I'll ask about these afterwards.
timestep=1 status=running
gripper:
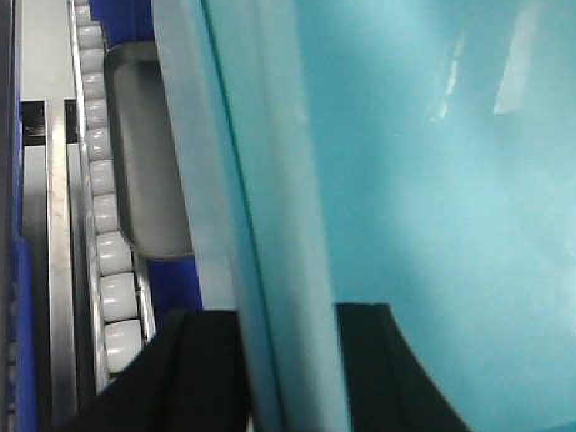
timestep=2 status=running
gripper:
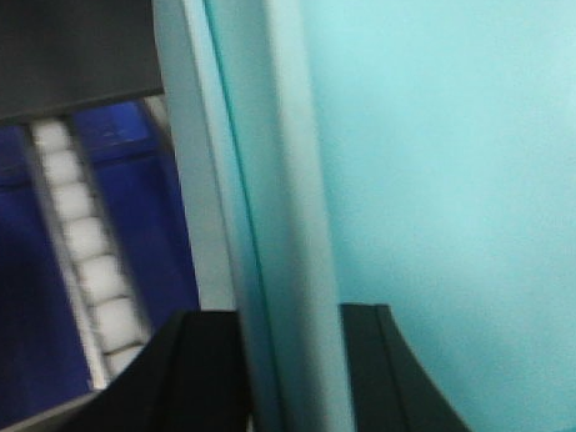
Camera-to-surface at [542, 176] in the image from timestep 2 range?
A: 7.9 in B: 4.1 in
A
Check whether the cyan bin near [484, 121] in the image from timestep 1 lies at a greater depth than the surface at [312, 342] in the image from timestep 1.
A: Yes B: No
A
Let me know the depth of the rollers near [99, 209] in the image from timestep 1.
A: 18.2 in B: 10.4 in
A
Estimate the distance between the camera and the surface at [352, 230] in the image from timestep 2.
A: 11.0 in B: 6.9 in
B
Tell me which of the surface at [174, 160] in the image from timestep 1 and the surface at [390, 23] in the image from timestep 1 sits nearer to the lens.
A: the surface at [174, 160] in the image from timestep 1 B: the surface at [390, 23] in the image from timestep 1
B
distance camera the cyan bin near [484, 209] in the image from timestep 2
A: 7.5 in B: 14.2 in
A
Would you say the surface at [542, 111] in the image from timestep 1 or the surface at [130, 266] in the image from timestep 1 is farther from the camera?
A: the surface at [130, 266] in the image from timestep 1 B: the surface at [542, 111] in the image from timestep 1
A
